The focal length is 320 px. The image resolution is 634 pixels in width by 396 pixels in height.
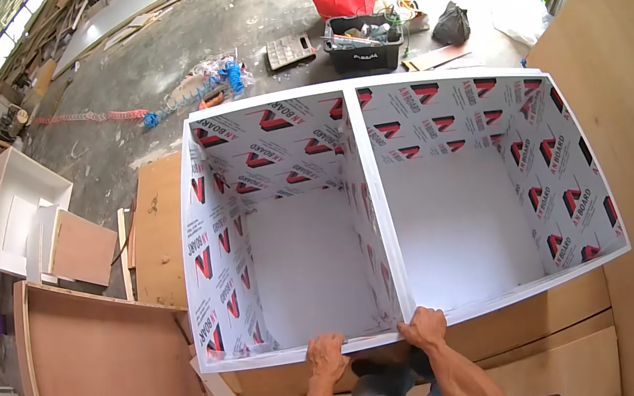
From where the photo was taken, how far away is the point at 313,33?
2.01 meters

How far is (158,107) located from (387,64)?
1.61 m

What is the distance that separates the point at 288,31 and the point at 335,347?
2150 millimetres

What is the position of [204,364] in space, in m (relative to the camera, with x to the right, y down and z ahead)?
(-0.291, 0.390, 0.672)

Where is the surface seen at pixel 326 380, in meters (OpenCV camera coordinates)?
(0.006, 0.359, 0.567)

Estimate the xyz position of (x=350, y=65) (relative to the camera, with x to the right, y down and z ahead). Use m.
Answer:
(0.170, -0.775, 1.757)

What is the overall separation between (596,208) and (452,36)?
137.5 cm

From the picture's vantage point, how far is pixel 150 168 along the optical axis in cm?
192.2

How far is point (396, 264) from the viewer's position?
722mm

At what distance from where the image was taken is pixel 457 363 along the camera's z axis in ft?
1.48

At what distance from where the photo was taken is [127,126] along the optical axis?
2.09m

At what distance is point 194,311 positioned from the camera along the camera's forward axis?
729 millimetres

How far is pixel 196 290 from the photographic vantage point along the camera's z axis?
2.519 feet

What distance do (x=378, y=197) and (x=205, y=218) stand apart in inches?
20.83

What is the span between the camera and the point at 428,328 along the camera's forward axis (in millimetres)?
608

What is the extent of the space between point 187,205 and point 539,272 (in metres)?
1.40

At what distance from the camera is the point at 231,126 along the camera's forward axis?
3.305 ft
